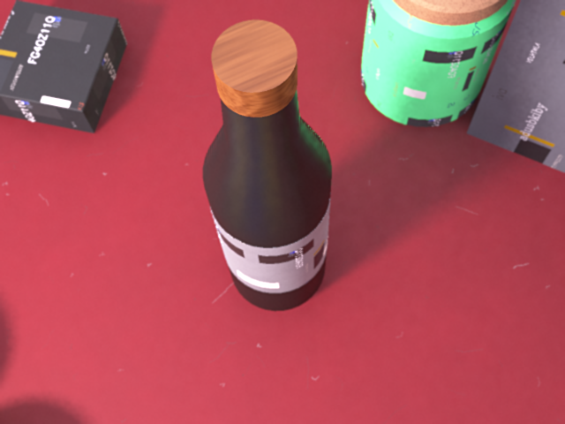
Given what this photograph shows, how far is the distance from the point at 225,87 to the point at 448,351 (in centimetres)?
25.8

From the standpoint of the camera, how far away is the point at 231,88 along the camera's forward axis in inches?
10.31

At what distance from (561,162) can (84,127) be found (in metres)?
0.314

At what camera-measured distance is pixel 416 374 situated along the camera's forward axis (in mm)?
451

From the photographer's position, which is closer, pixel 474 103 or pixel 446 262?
pixel 446 262

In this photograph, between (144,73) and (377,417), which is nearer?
(377,417)

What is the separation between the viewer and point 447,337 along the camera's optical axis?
45.9cm

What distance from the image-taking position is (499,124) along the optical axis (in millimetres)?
483

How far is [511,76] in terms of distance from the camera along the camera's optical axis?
43.6 cm

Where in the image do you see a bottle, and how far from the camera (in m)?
(267, 170), 0.312 m

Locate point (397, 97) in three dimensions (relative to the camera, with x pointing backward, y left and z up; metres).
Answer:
(-0.483, -0.073, 0.073)

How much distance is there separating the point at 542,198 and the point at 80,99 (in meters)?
0.305

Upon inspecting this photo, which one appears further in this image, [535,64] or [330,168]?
[535,64]

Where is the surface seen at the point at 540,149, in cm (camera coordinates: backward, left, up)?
(-48.6, -16.5, 4.0)

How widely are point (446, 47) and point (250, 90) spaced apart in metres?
0.198

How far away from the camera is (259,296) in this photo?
443 millimetres

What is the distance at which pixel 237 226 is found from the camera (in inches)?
13.54

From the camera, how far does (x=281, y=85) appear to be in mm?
262
